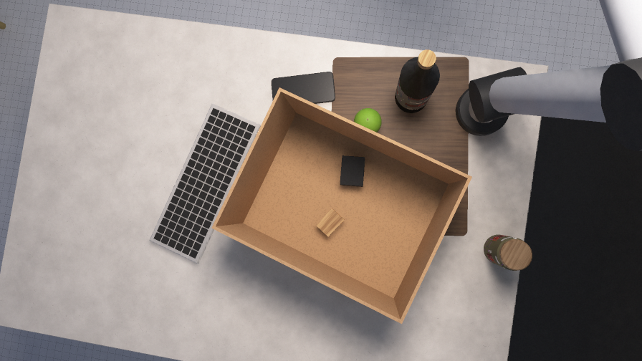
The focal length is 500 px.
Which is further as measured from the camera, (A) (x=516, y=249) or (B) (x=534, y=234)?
(B) (x=534, y=234)

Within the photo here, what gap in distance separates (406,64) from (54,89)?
86.9 cm

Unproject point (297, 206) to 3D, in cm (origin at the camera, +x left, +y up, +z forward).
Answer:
(5.4, -6.1, 116.6)

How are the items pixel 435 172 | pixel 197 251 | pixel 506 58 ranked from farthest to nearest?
pixel 506 58, pixel 197 251, pixel 435 172

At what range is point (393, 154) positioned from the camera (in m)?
1.090

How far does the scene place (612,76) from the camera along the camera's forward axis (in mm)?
483

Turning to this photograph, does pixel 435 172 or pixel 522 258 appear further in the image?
pixel 435 172

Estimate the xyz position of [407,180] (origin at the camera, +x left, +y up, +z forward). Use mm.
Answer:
(-198, 1, 1147)

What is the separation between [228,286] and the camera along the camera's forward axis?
1.175 metres

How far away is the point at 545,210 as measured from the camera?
146.4 cm

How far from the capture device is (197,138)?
1.187m

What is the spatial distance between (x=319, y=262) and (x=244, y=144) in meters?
0.324

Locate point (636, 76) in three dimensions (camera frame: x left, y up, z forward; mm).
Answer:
(-281, 93, 446)

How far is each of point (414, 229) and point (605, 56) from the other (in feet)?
4.170

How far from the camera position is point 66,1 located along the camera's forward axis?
82.21 inches

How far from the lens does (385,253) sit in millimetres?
1142

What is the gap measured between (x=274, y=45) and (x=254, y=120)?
187 mm

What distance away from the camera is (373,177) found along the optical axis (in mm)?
1154

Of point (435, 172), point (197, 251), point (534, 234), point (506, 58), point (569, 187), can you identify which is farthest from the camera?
point (506, 58)

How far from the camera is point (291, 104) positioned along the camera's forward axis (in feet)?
3.497

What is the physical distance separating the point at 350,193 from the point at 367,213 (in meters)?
0.062

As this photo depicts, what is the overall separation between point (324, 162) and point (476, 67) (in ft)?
1.352
